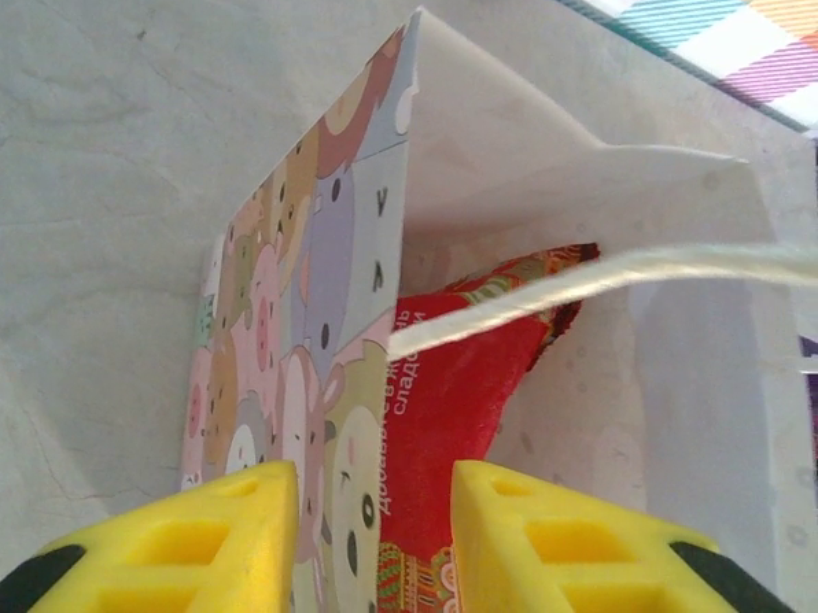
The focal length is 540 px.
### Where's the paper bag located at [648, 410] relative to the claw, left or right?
I'm going with right.

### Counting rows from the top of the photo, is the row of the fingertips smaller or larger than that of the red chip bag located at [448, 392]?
The row number is larger for the fingertips.

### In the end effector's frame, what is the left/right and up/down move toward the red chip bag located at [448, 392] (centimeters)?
The gripper should go 2.7 cm to the right and 4.7 cm down.

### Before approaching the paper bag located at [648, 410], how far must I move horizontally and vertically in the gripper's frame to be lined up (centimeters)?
The in-plane displacement from the gripper axis to the paper bag located at [648, 410] amounts to 9.8 cm to the right and 5.1 cm down.

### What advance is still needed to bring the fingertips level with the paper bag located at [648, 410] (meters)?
About 0.084 m.

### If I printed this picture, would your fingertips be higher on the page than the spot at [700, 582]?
Yes.

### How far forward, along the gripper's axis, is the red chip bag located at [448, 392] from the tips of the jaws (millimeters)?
I'd say 89 mm.

